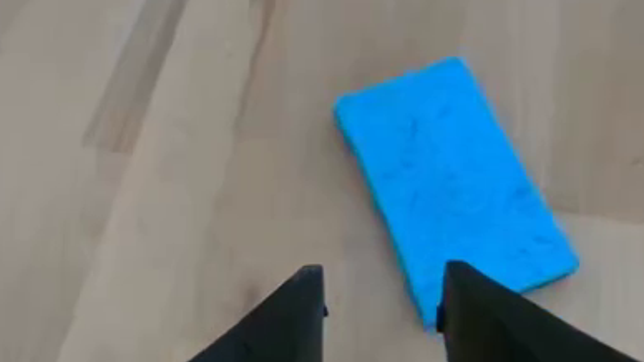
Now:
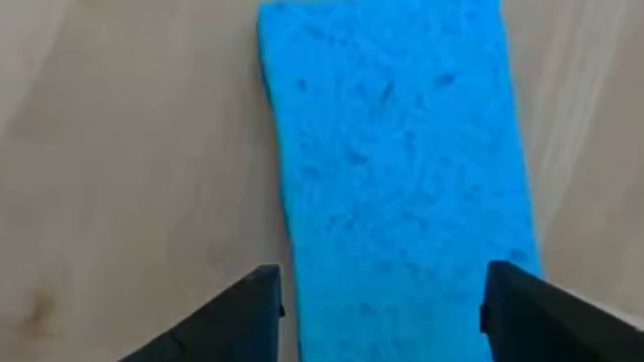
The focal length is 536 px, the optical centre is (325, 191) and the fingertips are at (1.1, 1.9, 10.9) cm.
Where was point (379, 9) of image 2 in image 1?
[396, 79]
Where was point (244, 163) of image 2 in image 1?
[347, 191]
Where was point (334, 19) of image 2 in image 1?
[375, 95]
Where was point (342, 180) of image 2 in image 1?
[406, 181]
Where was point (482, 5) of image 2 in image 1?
[452, 64]
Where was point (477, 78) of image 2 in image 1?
[465, 107]
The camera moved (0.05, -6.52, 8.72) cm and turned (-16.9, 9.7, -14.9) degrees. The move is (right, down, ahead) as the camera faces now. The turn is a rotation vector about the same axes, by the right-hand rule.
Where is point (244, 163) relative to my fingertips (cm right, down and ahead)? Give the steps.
Match in image 1: (347, 191)
Lens distortion: small
With the camera's turn undone = (347, 191) rotated by (16.9, -9.7, 14.9) degrees = (276, 23)
Disparity in y = 23 - 163 = -140 px
Pixels from centre = 23 - 191 = -168 px
Depth = (focal length * move down - pixels from centre * move ahead) / disparity = (536 * (-6.52) - (-168) * 8.72) / (-140) = (-3494.72 - (-1464.96)) / (-140) = -2029.76 / (-140) = 14.5 cm
Right of the camera = (x - centre x) * depth / focal length = (244 - 325) * 14.5 / 536 = -2.2 cm
Down from the camera = (y - centre y) * depth / focal length = (163 - 191) * 14.5 / 536 = -0.8 cm
Offset = (right, down, depth) - fingertips = (-2.2, -0.8, 14.5) - (1.1, 1.9, 10.9) = (-3.3, -2.7, 3.6) cm
Between the fingers? no
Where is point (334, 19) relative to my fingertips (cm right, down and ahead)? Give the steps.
Match in image 1: (375, 95)
Lens distortion: small
With the camera's turn undone = (375, 95) rotated by (16.9, -9.7, 14.9) degrees = (332, -74)
Disparity in y = -74 - 19 = -93 px
Pixels from centre = -74 - 191 = -265 px
Depth = (focal length * move down - pixels from centre * move ahead) / disparity = (536 * (-6.52) - (-265) * 8.72) / (-93) = (-3494.72 - (-2310.8)) / (-93) = -1183.92 / (-93) = 12.7 cm
Right of the camera = (x - centre x) * depth / focal length = (334 - 325) * 12.7 / 536 = 0.2 cm
Down from the camera = (y - centre y) * depth / focal length = (19 - 191) * 12.7 / 536 = -4.1 cm
Offset = (right, down, depth) - fingertips = (0.2, -4.1, 12.7) - (1.1, 1.9, 10.9) = (-0.9, -6.0, 1.8) cm
Between the fingers? no
